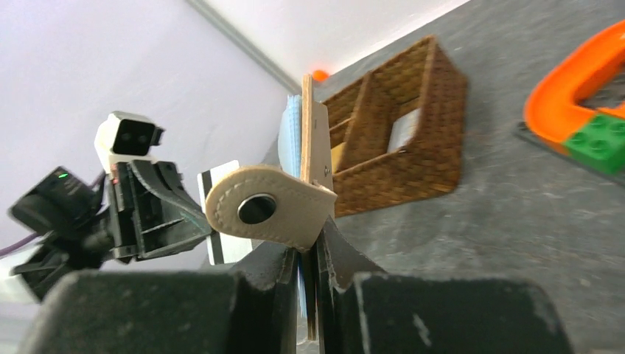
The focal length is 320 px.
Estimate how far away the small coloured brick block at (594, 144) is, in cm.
23.2
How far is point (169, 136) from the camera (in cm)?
83.5
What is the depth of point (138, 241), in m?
0.308
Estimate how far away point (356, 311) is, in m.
0.032
